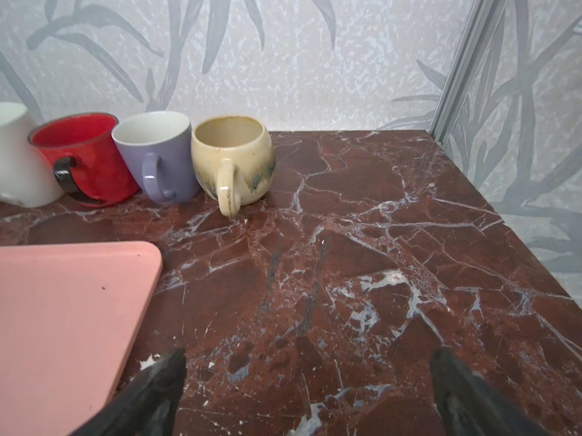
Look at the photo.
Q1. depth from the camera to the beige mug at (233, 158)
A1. 0.273 m

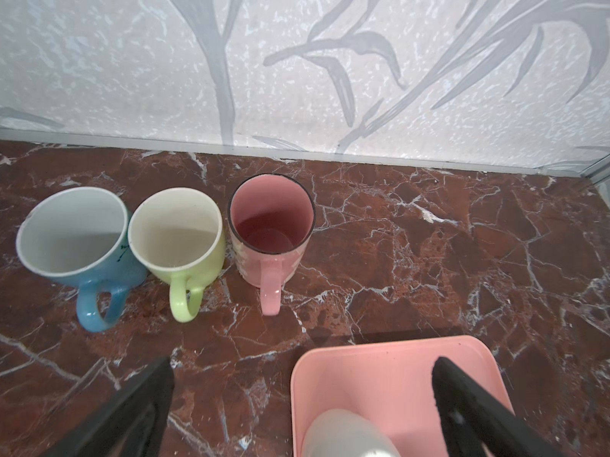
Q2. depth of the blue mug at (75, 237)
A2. 0.265 m

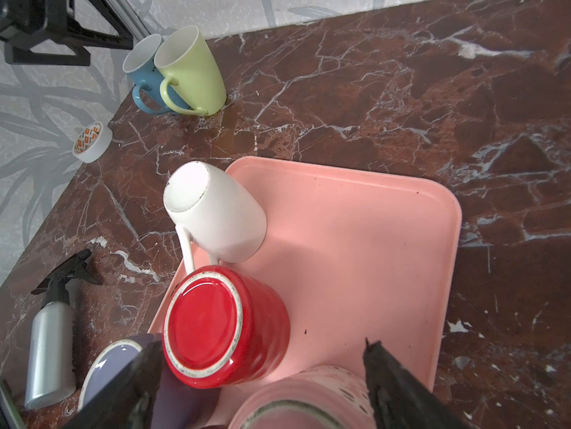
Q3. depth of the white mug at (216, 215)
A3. 0.217 m

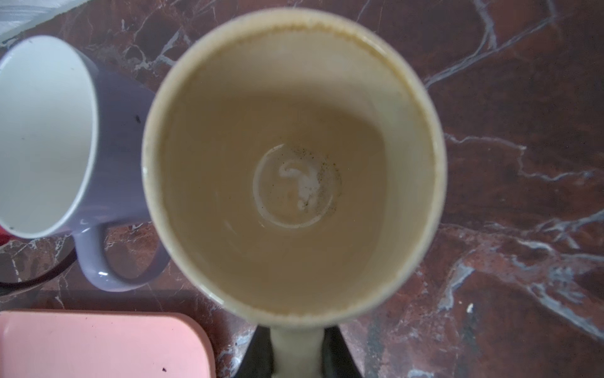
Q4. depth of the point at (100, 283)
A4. 0.109 m

